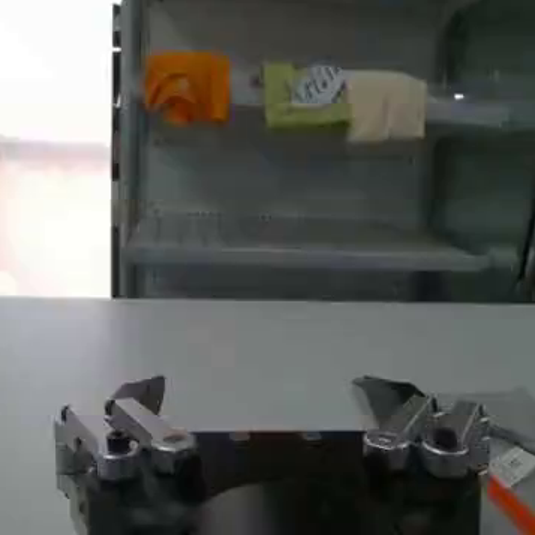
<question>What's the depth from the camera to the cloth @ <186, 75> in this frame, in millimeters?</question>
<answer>Estimated at 1048 millimeters.</answer>
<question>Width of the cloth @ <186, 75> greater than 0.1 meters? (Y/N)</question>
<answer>Y</answer>
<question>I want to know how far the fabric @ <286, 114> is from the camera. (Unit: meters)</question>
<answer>Depth: 1.094 meters.</answer>
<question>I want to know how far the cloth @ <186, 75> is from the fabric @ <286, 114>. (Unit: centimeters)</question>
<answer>Around 23.3 centimeters.</answer>
